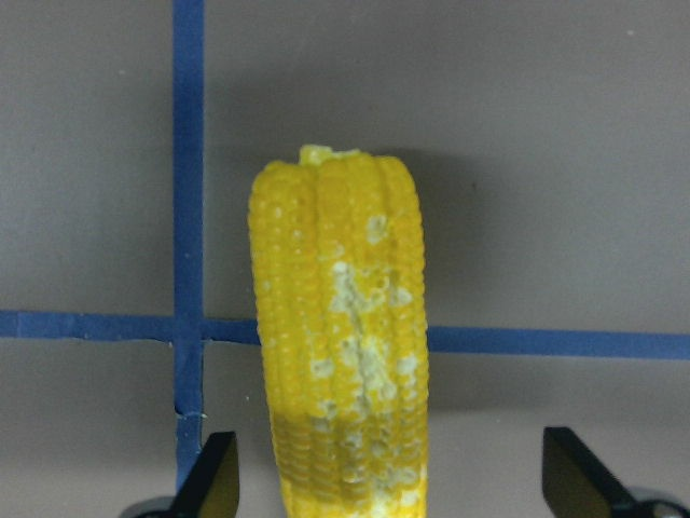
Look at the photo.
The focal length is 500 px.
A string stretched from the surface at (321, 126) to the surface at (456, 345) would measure 4 in.
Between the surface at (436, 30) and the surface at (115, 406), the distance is 7 in.
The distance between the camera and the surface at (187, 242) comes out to 7 in.
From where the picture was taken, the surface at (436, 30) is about 7 in away.
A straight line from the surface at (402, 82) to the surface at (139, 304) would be 5 in long.
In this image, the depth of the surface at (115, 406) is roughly 7 in.
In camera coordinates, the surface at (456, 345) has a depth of 7 in.
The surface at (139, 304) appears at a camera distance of 7 in.
